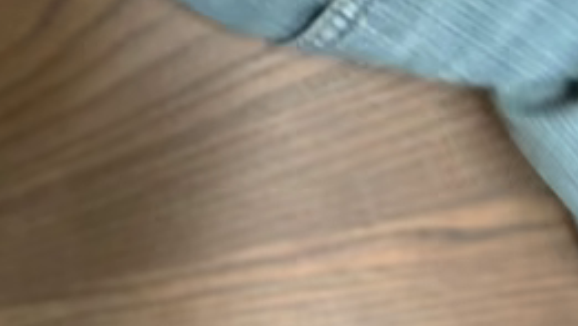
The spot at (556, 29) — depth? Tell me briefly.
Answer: I'd say 26 cm.
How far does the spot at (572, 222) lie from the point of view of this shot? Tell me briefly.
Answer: Roughly 32 cm from the viewpoint.
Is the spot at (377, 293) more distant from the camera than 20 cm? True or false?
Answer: True.
